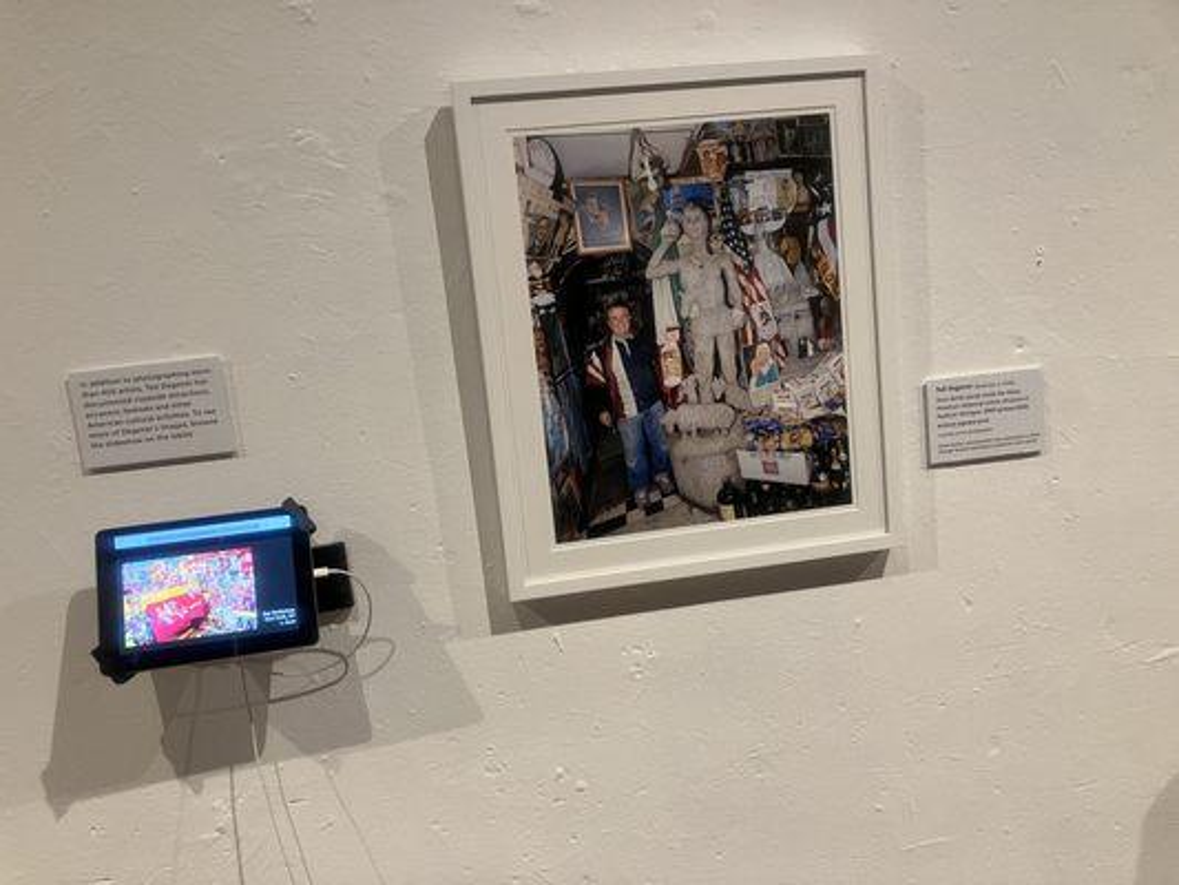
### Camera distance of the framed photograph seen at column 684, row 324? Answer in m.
approximately 1.28 m

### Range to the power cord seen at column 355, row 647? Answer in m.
approximately 1.30 m

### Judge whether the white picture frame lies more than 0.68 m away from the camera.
yes

